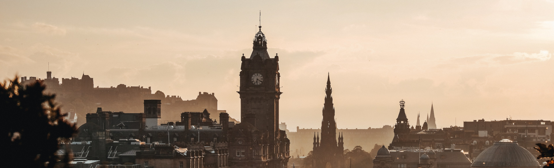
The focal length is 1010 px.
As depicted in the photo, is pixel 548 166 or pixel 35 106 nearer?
pixel 548 166

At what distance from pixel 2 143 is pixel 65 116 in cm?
404

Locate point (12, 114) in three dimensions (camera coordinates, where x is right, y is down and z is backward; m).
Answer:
(-13.11, 1.50, -50.09)

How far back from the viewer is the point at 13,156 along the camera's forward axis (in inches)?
1944

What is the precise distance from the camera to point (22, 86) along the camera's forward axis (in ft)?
167

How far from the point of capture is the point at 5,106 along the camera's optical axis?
50062 millimetres

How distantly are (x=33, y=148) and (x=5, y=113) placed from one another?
7.17 feet

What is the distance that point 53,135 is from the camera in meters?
50.9

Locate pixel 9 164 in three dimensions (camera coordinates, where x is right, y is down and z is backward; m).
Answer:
(-13.01, 3.94, -49.12)

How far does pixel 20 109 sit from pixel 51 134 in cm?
195

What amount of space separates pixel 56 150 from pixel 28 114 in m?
2.93

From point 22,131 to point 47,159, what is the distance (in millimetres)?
1888

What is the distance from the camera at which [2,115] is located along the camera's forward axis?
49812mm

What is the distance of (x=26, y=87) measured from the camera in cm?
5084

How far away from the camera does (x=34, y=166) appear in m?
49.8

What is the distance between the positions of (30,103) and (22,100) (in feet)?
1.41

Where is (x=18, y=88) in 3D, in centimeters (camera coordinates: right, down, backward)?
(-1305, 21, -5088)

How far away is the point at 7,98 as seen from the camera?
1988 inches

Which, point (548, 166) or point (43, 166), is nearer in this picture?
point (548, 166)

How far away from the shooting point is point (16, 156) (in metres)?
49.4

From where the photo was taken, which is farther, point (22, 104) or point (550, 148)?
point (22, 104)
